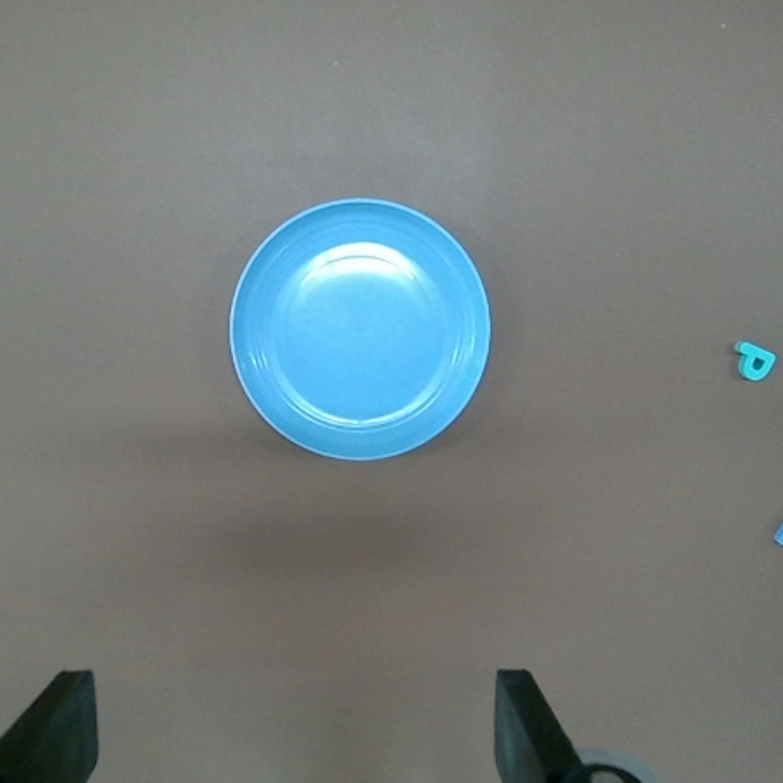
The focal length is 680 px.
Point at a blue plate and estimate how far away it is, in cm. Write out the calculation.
Position in the image: (359, 319)
Opposite edges: (360, 198), (360, 459)
Size in the image = 459 − 198 = 261 px
Real size ≈ 19.7 cm
Distance from the camera = focal length × real size ÷ size in the image = 680 × 19.7 ÷ 261 = 51.3 cm
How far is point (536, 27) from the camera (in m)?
0.49
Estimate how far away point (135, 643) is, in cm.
58.9
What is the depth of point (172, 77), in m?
0.50
